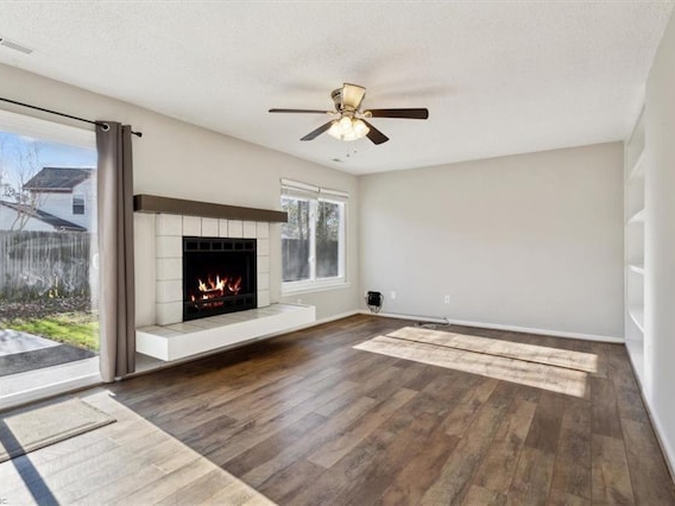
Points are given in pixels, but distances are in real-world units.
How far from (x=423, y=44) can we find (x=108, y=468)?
3.13 meters

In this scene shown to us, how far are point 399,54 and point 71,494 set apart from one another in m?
3.15

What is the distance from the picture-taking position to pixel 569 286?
498 centimetres

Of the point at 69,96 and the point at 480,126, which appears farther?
the point at 480,126

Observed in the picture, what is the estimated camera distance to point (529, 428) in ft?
8.35

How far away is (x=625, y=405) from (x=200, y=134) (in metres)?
4.67

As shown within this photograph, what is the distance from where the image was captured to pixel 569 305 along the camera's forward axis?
4.99 meters

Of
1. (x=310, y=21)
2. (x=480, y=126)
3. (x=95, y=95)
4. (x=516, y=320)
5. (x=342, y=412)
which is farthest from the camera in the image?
(x=516, y=320)

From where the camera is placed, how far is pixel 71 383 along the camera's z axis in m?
3.27

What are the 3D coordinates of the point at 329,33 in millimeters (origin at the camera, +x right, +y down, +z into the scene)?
(-45, -1360, 2380)

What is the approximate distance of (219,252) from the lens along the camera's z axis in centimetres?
446

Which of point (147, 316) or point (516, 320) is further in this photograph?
point (516, 320)

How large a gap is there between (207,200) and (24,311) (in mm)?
1940

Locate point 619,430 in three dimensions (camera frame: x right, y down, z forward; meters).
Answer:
(1.86, 1.17, 2.49)

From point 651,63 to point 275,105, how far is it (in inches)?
116

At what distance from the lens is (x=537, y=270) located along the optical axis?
518 cm

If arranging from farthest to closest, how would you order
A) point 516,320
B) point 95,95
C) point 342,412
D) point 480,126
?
1. point 516,320
2. point 480,126
3. point 95,95
4. point 342,412

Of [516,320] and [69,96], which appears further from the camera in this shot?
[516,320]

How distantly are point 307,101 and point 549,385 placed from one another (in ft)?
10.8

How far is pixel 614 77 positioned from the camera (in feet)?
9.66

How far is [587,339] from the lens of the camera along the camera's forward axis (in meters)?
4.85

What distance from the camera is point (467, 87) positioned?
3144 mm

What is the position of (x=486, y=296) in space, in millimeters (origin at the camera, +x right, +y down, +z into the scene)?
(2193, 635, 5576)
